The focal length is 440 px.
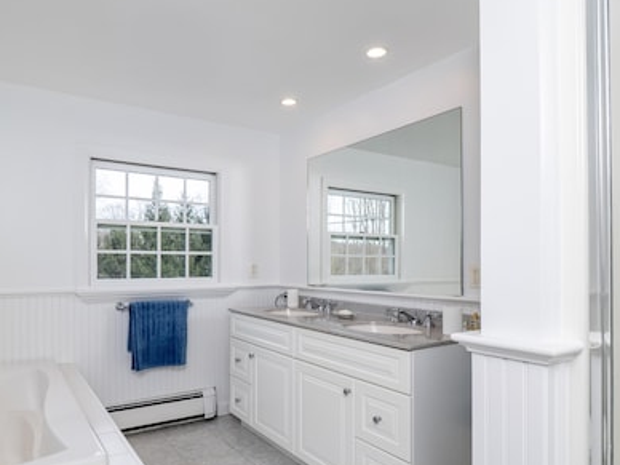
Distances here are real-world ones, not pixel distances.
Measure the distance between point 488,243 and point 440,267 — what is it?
57.7 inches

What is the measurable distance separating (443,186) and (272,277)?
1720 millimetres

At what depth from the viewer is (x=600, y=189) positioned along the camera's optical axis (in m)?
0.96

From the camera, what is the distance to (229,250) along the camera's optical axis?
350 centimetres

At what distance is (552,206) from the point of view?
0.95m

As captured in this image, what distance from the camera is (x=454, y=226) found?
2.42m

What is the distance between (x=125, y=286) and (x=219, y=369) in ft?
3.25

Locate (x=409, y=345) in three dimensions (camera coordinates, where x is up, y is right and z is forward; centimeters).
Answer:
(-49, 42, 187)

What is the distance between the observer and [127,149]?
120 inches

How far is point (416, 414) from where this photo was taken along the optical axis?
184cm

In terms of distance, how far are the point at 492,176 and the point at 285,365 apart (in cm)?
190

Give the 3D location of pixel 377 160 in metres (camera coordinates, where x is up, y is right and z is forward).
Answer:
(0.46, 0.43, 2.94)

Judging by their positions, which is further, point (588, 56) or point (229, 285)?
point (229, 285)

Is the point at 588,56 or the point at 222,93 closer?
the point at 588,56

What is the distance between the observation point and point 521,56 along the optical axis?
100 cm

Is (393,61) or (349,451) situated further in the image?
(393,61)

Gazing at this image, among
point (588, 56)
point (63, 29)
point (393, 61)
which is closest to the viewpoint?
point (588, 56)

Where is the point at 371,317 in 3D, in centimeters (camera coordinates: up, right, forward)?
(-56, 39, 284)

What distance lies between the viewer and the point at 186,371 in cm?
321

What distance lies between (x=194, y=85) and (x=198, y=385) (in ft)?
7.12

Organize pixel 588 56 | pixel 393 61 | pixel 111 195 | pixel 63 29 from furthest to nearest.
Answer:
pixel 111 195 → pixel 393 61 → pixel 63 29 → pixel 588 56

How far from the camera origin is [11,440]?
6.86 ft

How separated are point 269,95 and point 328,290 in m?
1.42
